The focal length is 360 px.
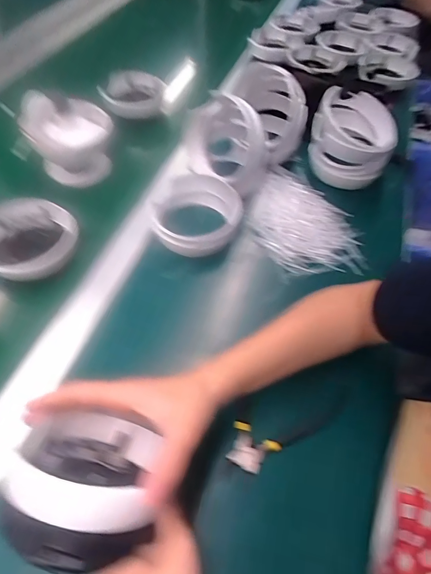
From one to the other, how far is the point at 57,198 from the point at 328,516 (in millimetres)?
801

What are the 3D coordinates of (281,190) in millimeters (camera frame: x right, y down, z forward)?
(102, -151, 566)

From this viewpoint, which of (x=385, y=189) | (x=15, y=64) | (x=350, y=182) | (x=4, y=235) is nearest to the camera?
(x=4, y=235)

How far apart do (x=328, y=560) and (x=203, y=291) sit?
30.6 centimetres

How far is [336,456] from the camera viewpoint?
1.193 ft

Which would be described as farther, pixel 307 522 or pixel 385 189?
pixel 385 189

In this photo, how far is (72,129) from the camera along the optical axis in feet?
1.776

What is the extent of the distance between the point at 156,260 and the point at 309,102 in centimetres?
37.1

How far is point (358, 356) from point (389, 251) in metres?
0.467

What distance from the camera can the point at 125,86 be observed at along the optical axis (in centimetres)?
71.0

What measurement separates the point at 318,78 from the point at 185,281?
0.431m

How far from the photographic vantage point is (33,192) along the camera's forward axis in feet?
2.735

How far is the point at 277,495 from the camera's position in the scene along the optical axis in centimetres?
35.4

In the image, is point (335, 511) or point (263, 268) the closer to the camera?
point (335, 511)

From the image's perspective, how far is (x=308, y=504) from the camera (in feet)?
1.149

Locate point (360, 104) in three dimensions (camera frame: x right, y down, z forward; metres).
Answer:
(0.232, -0.292, 0.582)

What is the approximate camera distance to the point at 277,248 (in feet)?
1.664

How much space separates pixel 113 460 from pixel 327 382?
21.6 cm

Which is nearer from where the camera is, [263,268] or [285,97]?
[263,268]

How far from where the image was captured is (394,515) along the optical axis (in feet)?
0.863

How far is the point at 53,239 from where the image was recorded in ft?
1.604

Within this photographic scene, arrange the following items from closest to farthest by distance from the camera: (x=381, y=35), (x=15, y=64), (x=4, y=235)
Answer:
1. (x=4, y=235)
2. (x=381, y=35)
3. (x=15, y=64)

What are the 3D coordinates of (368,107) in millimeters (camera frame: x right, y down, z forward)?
(246, -287, 584)
